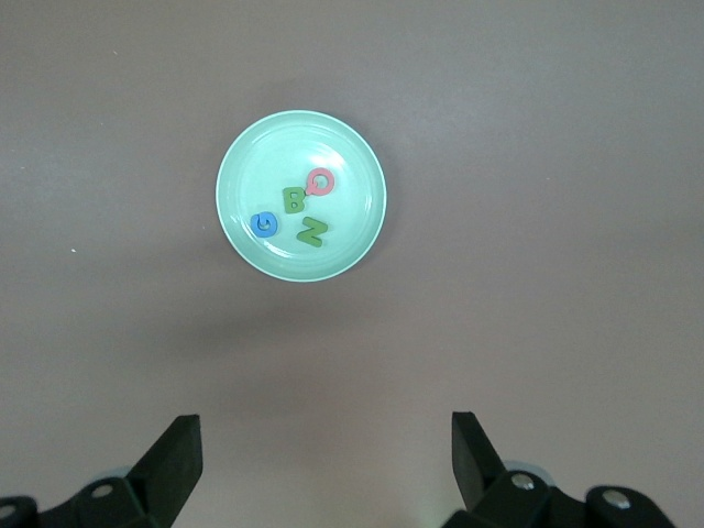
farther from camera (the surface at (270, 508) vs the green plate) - the surface at (270, 508)
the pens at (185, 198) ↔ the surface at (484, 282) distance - no pens visible
